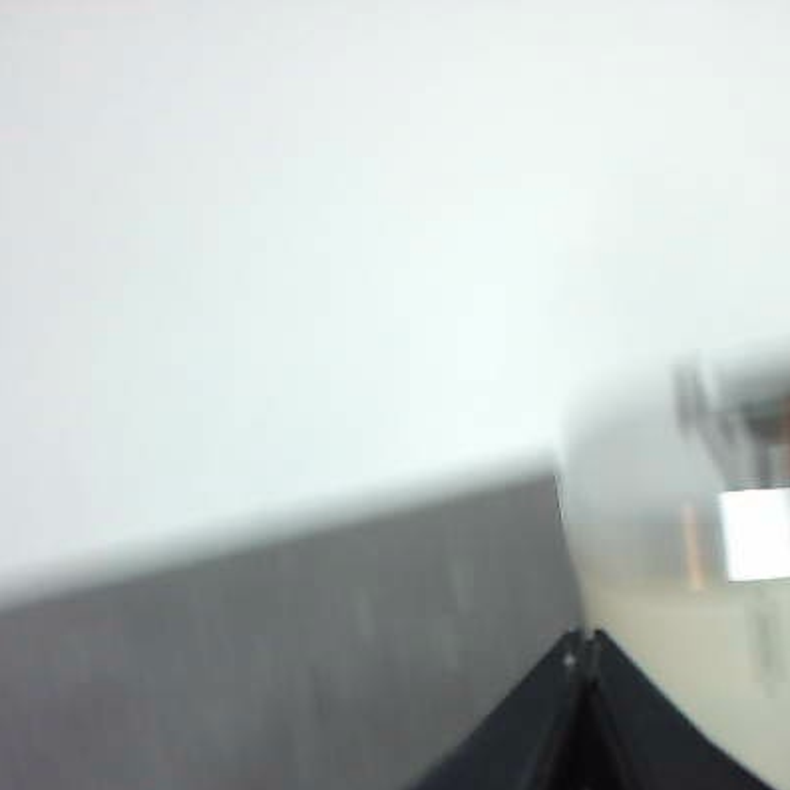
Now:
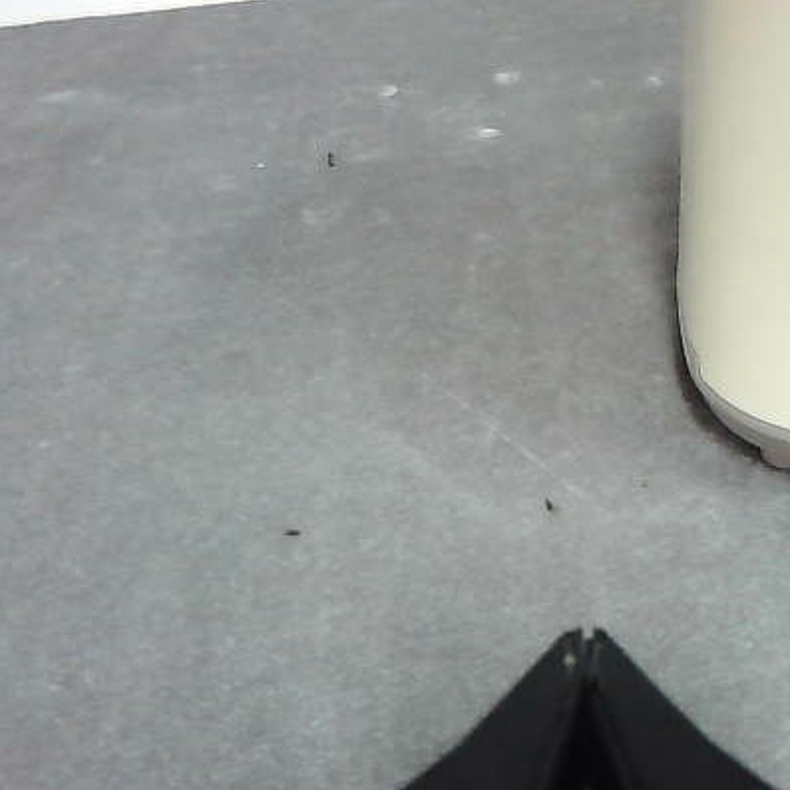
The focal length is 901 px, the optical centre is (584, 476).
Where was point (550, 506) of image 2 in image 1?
out of view
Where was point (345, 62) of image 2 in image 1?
[318, 603]
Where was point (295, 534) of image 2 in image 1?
out of view
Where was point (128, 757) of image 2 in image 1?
out of view
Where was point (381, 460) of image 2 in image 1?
out of view
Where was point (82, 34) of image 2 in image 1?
[86, 599]
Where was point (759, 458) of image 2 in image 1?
out of view
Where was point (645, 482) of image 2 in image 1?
out of view
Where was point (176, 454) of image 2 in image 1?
out of view
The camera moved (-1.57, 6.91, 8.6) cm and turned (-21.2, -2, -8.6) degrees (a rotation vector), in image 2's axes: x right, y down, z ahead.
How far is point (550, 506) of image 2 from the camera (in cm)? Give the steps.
Same point in image 1: out of view, so can't triangulate
Estimated depth ≈ 25.6 cm
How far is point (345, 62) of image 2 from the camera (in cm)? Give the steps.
Same point in image 1: (318, 603)
Lens distortion: small
With the camera's turn undone = (318, 603) rotated by (21.2, 2, 8.6) degrees = (355, 226)
Disparity in y = 226 − 62 = 164 px
Pixels from centre = 226 − 476 = -250 px
Depth = (focal length × move down − pixels from centre × move ahead) ÷ disparity = (901 × 6.91 − (-250) × 8.6) ÷ 164 = (6225.91 − (-2150)) ÷ 164 = 8375.91 ÷ 164 = 51.1 cm
